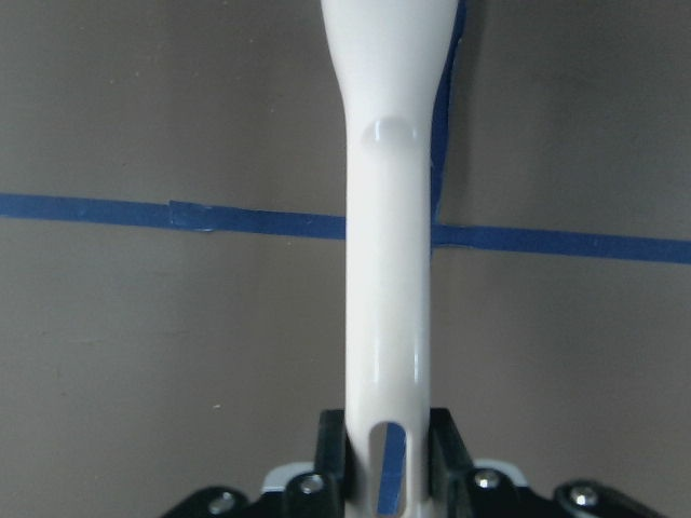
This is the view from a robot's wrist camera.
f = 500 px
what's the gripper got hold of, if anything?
It's holding a glossy white handle with a slot near its end.
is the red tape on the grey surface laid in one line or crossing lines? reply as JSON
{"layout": "crossing lines", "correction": "the tape is blue, not red"}
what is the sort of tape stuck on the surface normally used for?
Masking or marking off areas.
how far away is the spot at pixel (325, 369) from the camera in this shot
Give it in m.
It's 0.223 meters away.
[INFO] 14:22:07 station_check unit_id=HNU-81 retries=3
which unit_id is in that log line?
The unit_id is HNU-81.
